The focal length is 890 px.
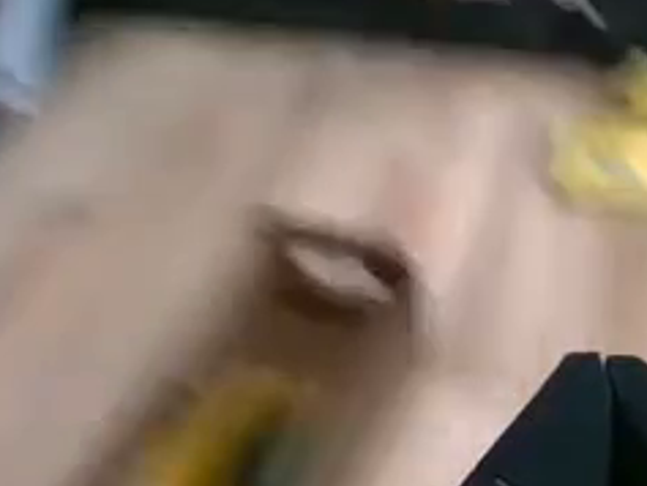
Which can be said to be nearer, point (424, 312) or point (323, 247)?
point (424, 312)

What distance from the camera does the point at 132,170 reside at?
54.1 centimetres

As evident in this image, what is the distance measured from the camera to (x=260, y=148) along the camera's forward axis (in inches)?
21.62

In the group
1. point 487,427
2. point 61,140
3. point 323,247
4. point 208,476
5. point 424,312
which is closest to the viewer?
point 208,476

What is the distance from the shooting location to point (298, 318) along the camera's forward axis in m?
0.44

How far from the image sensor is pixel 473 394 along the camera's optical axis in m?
0.39

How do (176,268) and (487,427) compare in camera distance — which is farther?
(176,268)

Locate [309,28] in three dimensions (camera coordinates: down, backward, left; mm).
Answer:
(-152, -648, 6)

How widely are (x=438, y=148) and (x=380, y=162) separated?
3.6cm

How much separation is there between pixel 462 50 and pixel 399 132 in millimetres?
105

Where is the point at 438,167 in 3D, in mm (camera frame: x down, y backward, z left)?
(-44, -520, -68)

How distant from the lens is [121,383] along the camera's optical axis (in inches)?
16.58

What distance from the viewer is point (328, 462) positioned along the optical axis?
1.231 feet

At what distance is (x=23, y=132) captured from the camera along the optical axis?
577 millimetres

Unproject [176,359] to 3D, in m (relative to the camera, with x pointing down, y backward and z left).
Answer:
(0.053, -0.429, 0.064)

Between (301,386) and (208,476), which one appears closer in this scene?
(208,476)

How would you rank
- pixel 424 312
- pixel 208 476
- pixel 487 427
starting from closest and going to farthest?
pixel 208 476 < pixel 487 427 < pixel 424 312

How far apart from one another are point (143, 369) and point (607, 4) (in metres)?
0.38

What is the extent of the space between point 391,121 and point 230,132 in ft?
0.32

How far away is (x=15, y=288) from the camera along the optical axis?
1.555 feet

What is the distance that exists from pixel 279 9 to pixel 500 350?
33.9 cm

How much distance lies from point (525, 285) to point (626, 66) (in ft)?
0.73

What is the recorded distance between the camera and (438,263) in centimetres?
46.0
